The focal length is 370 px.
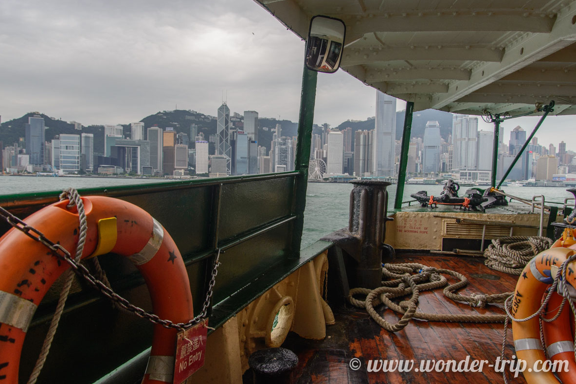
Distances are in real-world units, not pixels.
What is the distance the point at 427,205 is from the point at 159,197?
5.76 m

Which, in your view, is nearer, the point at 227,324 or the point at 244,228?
the point at 227,324

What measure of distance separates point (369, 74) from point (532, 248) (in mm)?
2862

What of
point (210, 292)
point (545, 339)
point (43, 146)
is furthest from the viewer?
point (43, 146)

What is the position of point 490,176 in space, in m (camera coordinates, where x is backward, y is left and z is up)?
(-8.47, -4.55, 0.34)

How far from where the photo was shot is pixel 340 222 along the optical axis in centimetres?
2948

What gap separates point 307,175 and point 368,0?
1.38 metres

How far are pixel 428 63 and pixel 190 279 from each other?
3.95 m

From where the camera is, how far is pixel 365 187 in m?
3.64

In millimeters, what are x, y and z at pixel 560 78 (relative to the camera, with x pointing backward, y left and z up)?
(-4658, -3349, 1403)

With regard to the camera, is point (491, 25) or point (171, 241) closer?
point (171, 241)

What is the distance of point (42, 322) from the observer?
3.52 ft

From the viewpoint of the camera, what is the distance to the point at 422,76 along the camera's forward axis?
465 centimetres

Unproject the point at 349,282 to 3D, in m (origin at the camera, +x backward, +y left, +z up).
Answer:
(-3.60, -0.59, -0.87)

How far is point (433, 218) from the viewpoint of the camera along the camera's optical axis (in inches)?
214

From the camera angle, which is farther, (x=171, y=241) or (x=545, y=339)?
(x=545, y=339)

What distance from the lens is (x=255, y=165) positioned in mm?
9631

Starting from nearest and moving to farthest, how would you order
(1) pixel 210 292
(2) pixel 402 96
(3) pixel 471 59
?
(1) pixel 210 292 → (3) pixel 471 59 → (2) pixel 402 96

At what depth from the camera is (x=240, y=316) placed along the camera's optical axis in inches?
80.1

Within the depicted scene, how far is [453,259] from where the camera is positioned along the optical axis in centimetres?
514

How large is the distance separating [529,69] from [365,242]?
125 inches

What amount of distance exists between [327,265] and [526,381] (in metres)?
1.59

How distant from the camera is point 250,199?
92.0 inches
